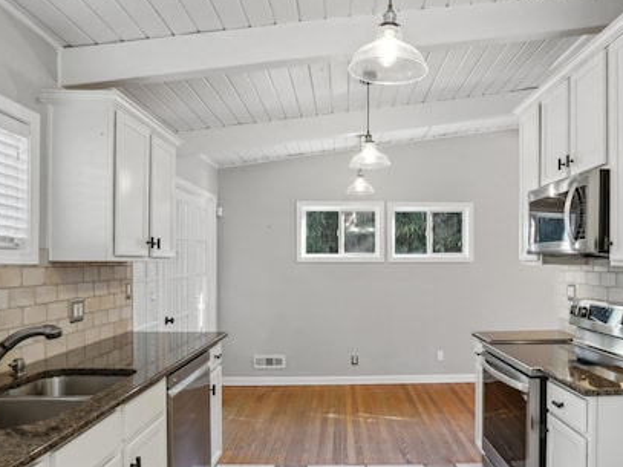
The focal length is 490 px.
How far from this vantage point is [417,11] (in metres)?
2.65

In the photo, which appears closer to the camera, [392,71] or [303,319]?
[392,71]

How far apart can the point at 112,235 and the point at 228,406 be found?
107 inches

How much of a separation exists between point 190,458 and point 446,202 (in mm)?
3985

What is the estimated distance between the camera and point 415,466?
323 cm

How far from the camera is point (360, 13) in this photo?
265 cm

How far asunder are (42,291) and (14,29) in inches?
47.6

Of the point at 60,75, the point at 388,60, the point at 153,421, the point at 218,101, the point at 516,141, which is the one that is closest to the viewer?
the point at 388,60

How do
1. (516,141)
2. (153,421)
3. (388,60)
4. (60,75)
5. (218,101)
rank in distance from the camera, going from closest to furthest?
(388,60), (153,421), (60,75), (218,101), (516,141)

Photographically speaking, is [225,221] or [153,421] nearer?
[153,421]

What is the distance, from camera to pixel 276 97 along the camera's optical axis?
12.5 feet

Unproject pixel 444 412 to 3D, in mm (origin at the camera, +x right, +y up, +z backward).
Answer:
(1232, -1653, -4374)

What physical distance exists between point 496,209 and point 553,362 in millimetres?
3523

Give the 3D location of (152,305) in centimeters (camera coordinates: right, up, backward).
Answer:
(-124, -58, -408)

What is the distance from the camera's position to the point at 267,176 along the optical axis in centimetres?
574

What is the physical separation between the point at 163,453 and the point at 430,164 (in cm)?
430

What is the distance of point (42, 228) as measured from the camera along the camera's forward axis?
8.51 ft

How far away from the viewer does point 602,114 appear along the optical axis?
87.0 inches

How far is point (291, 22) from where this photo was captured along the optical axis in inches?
107

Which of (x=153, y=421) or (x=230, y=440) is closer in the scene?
(x=153, y=421)

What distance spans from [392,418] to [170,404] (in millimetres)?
2478

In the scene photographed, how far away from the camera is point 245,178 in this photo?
226 inches

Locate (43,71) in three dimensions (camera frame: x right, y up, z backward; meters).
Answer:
(-1.31, 0.80, -2.67)
